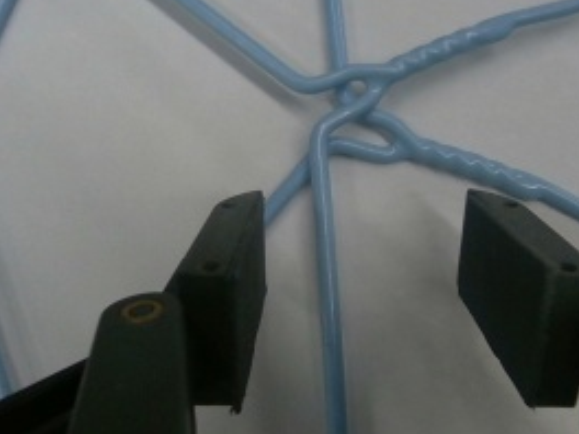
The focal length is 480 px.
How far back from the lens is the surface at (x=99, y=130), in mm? Roughly 131 mm
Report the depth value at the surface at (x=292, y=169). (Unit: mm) Roughly 123 mm
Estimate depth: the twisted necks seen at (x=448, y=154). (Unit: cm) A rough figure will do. Roughly 12 cm
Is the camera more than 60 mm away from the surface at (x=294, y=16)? Yep
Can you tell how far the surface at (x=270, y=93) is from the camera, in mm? Roughly 127 mm
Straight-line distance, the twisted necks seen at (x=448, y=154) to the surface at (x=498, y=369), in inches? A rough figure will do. Roughly 2 in
